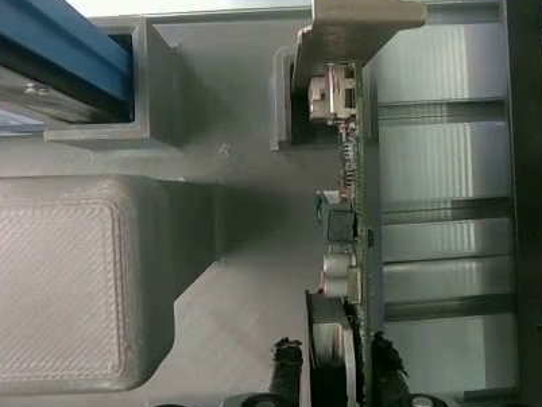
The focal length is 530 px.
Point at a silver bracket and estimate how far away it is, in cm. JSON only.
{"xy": [359, 14], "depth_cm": 8.6}
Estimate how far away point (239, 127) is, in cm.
20.7
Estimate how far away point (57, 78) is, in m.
0.12
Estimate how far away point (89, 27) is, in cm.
13.6
